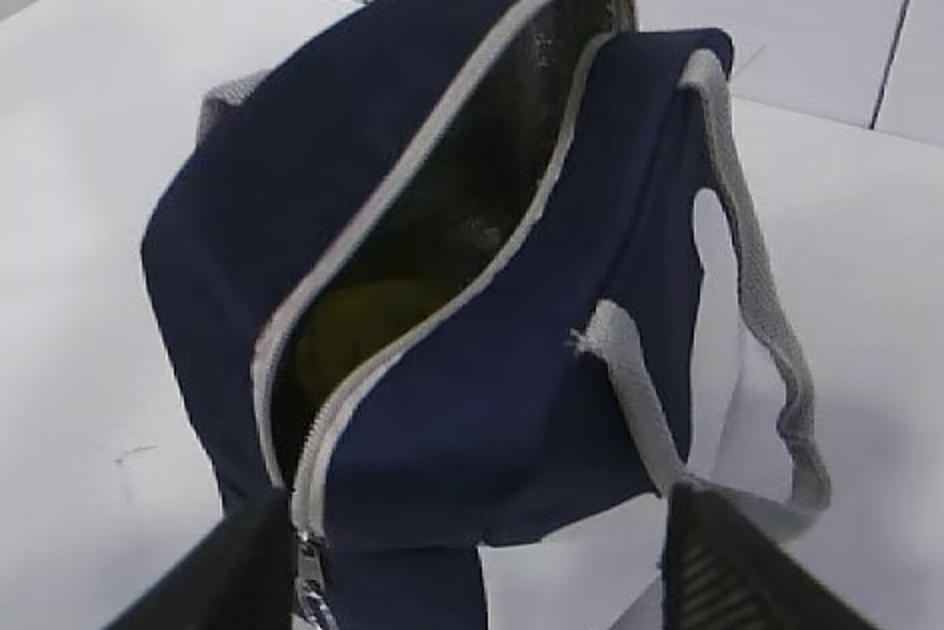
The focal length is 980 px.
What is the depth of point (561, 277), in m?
0.266
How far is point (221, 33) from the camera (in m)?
0.781
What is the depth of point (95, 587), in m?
0.434
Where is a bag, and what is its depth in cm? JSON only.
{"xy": [427, 259], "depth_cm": 42.2}
